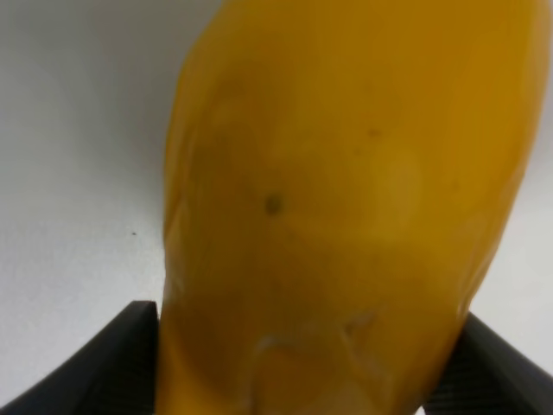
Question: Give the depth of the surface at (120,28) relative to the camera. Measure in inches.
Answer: 4.5

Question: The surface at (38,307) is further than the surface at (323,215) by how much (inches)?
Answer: 2.4

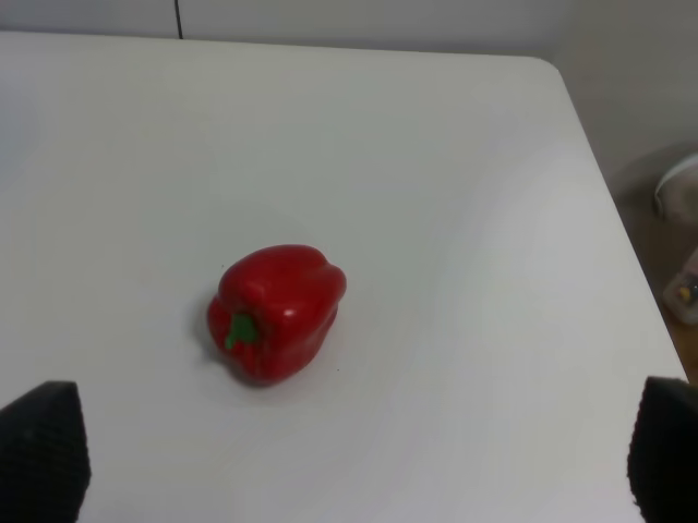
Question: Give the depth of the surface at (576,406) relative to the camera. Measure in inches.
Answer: 16.9

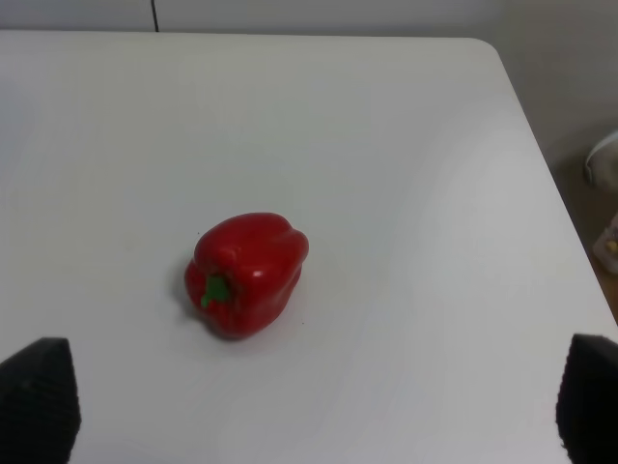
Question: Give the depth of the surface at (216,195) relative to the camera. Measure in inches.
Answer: 19.8

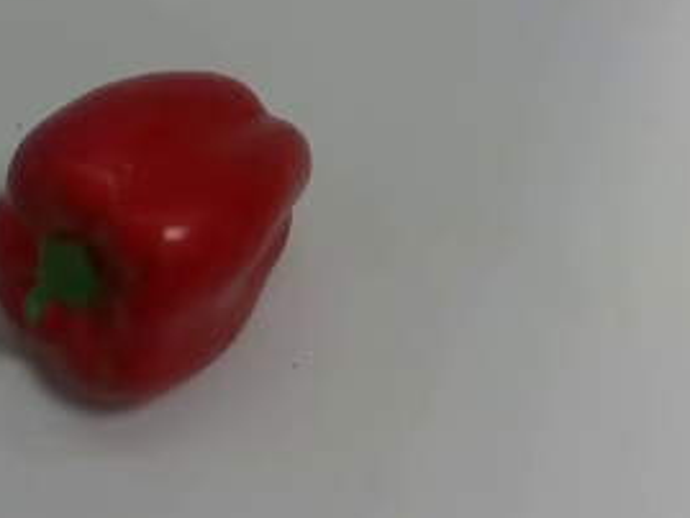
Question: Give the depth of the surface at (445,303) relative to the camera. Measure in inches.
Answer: 17.7

